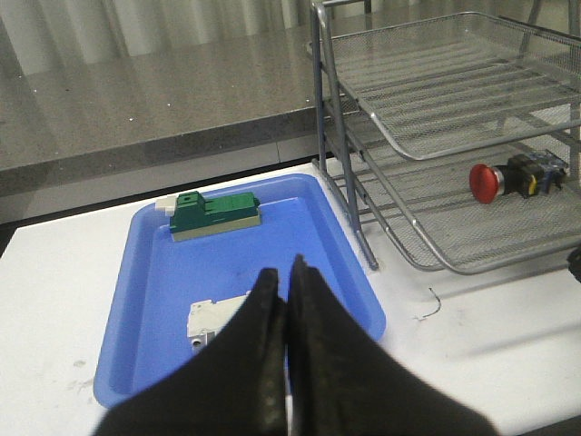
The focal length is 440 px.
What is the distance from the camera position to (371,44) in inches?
25.41

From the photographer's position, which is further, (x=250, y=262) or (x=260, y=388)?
(x=250, y=262)

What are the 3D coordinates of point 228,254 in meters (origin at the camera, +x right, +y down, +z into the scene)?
(-0.078, 0.070, 0.550)

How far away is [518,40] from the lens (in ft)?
1.821

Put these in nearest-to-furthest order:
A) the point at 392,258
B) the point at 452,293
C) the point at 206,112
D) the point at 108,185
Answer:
the point at 452,293 < the point at 392,258 < the point at 108,185 < the point at 206,112

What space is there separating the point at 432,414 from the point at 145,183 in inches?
27.03

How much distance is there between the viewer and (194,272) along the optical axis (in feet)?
1.746

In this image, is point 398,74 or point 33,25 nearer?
point 398,74

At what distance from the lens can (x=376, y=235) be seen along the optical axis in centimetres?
54.8

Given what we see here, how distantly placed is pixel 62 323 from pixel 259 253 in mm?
229

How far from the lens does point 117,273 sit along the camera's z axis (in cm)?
55.3

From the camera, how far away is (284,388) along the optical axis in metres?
0.082

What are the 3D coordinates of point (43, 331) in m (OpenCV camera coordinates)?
(-0.268, 0.145, 0.484)

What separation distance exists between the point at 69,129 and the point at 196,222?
332mm

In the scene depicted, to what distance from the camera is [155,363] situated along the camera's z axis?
16.69 inches

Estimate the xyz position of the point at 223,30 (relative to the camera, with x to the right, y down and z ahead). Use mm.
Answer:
(-183, -455, 1215)

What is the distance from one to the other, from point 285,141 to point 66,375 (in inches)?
17.16

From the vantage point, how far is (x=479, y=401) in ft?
1.157

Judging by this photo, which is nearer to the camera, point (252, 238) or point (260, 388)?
point (260, 388)

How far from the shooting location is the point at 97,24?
114.1 cm

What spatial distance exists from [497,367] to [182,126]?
52.8 centimetres

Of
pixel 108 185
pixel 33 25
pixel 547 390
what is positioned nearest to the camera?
pixel 547 390

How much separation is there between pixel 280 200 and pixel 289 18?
0.779m
